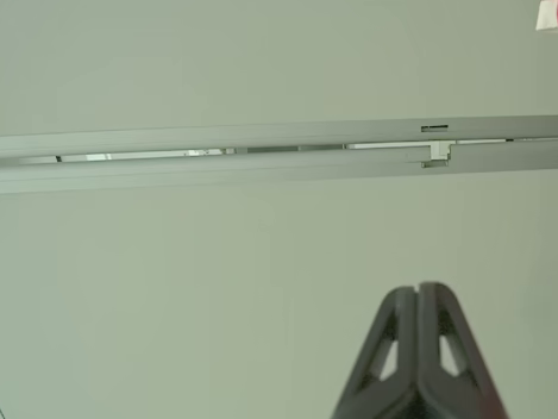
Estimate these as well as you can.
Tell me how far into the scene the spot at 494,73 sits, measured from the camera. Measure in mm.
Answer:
Roughly 500 mm from the viewpoint.
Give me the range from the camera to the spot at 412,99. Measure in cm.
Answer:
I'd say 49.3 cm.
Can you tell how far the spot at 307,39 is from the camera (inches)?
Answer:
The depth is 19.8 in.
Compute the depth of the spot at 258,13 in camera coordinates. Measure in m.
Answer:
It's about 0.511 m away.
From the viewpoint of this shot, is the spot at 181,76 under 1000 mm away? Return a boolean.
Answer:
true
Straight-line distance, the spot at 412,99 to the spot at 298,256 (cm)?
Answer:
About 17.6 cm, straight-line.
